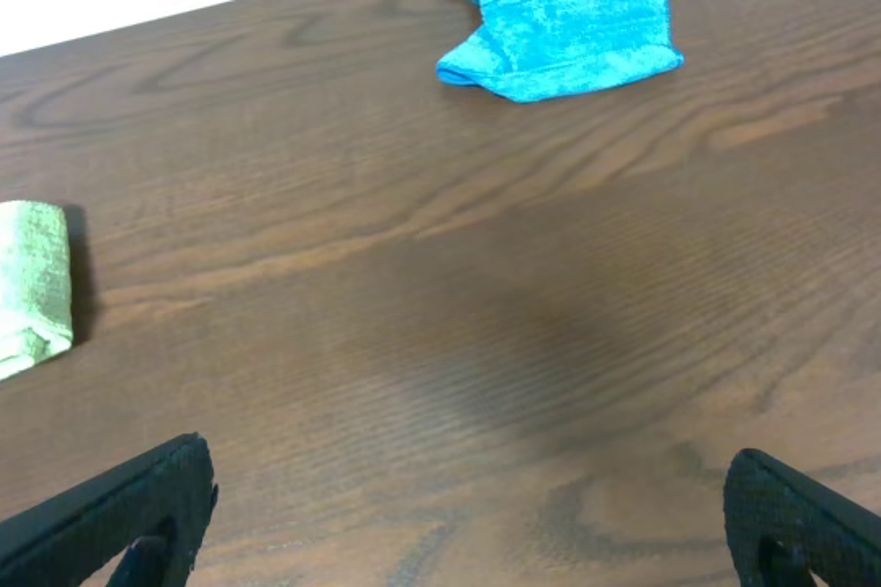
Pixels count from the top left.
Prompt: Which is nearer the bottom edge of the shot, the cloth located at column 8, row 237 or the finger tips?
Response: The finger tips.

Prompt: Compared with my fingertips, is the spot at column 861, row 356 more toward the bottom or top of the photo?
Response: Top.

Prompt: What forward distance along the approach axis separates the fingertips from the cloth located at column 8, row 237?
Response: 24.8 centimetres.

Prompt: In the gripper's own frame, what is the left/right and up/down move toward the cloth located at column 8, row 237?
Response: 29.7 centimetres to the left and 3.8 centimetres down.

